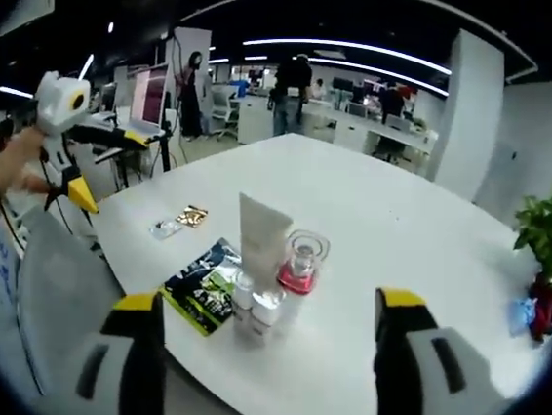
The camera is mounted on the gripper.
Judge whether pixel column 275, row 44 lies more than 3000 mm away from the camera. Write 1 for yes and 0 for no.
1
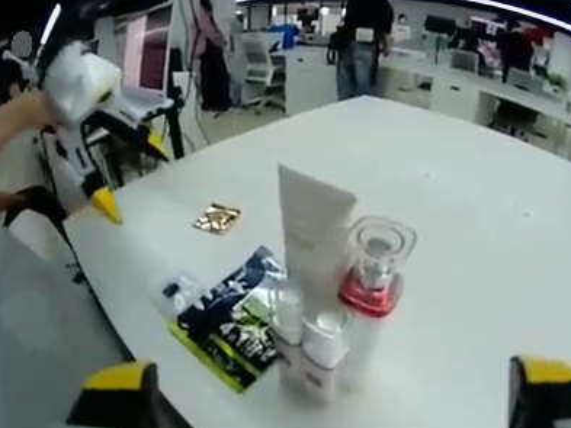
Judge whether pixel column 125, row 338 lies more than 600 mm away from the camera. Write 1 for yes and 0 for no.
0
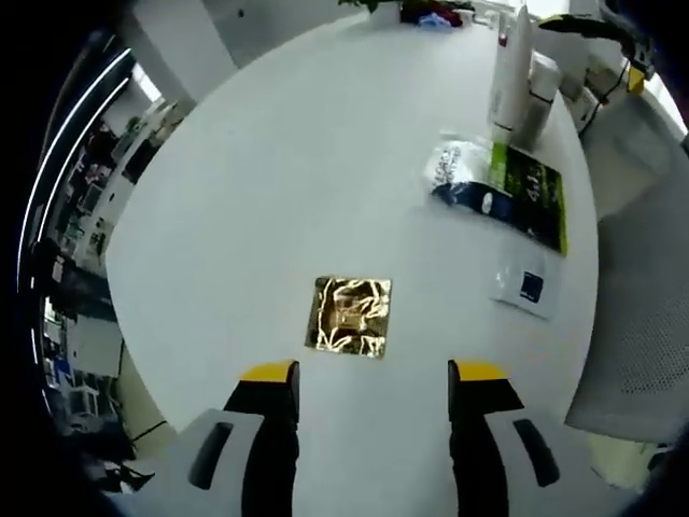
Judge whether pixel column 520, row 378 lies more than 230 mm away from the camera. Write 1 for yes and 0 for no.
0
